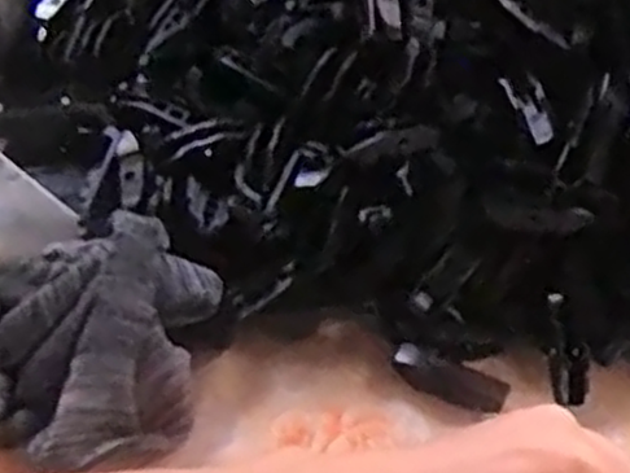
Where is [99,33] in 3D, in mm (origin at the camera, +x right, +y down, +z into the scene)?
(-118, -111, 523)

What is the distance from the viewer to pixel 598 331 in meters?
0.44

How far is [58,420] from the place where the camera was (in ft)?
1.24

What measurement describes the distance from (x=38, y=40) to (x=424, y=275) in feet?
0.84

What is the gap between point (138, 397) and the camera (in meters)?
0.39

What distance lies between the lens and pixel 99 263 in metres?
0.39

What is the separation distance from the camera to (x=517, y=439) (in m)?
0.33

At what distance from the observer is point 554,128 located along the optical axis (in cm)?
44.6

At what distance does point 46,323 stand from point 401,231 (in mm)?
165

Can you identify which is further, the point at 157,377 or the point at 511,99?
the point at 511,99

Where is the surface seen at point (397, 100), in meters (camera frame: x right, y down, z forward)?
(0.039, -0.064, 0.451)

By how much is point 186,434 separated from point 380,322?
0.342 feet

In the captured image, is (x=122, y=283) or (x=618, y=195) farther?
(x=618, y=195)

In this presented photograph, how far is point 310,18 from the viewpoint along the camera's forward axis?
47.7 centimetres

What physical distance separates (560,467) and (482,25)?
0.782 feet

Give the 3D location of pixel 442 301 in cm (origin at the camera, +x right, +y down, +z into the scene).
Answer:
(6.0, 3.0, 43.8)

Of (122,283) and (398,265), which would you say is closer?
(122,283)

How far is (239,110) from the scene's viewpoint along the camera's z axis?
1.554 feet

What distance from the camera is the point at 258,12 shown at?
48.7 centimetres

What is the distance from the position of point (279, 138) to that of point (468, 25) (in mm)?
109

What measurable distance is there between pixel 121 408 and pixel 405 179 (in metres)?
0.17
